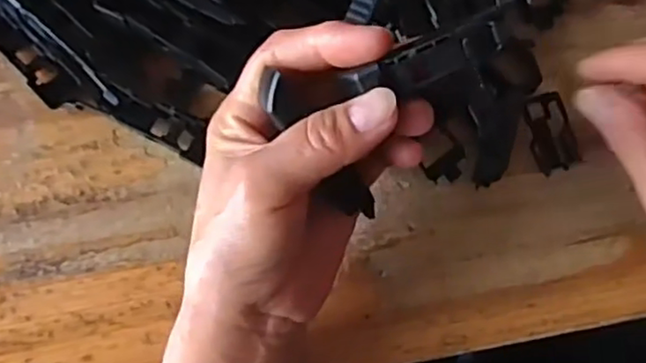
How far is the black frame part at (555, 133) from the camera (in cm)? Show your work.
Endpoints: (536, 93), (564, 170)
True size ≈ 4.1 cm
Size in pixels = √((564 − 536)² + (170 − 93)²) = 82 px
Focal length ≈ 630 px
Depth = focal length × true size / size in pixels = 630 × 4.1 / 82 = 31.5 cm
